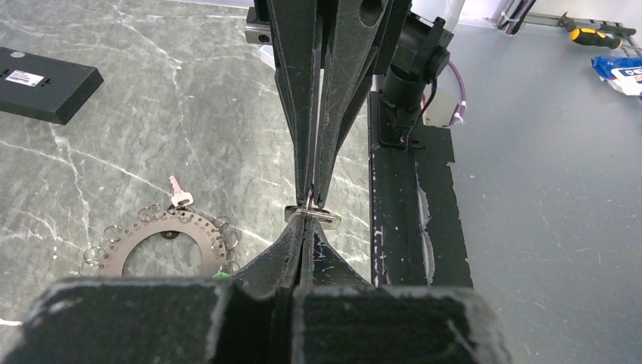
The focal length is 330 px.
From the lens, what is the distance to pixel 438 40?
39.6 centimetres

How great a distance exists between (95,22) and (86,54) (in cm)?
9.3

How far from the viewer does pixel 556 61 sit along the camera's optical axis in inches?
25.12

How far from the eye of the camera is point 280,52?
0.12 meters

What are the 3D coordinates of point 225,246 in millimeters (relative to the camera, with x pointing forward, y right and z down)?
(386, -111, 74)

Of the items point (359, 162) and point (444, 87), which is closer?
point (359, 162)

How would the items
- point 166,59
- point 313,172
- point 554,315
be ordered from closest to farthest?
point 313,172
point 554,315
point 166,59

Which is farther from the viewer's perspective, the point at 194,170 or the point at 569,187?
the point at 569,187

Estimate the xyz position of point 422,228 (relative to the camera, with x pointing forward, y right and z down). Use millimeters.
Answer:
(416, 131, 57)

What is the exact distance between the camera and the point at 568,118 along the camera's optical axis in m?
0.55

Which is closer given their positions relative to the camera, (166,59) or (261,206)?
(261,206)

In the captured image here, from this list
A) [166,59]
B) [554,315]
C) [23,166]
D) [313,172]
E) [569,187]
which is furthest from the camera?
[166,59]

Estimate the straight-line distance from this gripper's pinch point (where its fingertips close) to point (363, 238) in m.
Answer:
0.27

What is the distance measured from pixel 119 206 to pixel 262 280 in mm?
404

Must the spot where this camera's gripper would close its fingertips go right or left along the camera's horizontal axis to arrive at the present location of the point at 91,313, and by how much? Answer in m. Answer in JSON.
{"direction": "left", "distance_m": 0.016}

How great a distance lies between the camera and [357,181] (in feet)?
1.48

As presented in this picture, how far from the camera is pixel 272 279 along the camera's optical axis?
0.08 m

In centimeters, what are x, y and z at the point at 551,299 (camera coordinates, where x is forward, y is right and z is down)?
(38.2, 27.4, 13.7)

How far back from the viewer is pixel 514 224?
0.43 meters

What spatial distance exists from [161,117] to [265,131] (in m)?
0.16

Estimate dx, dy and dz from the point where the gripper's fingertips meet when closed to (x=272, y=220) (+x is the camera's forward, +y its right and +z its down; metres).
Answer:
(0.261, -0.054, 0.028)

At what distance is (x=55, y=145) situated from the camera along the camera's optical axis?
1.454 ft

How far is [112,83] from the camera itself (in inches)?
20.21

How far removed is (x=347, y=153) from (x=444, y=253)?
0.613ft

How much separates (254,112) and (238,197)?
0.493ft

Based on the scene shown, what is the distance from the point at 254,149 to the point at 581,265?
454mm

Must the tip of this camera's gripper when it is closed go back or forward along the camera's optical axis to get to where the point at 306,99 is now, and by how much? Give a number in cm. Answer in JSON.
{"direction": "back", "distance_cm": 2.3}
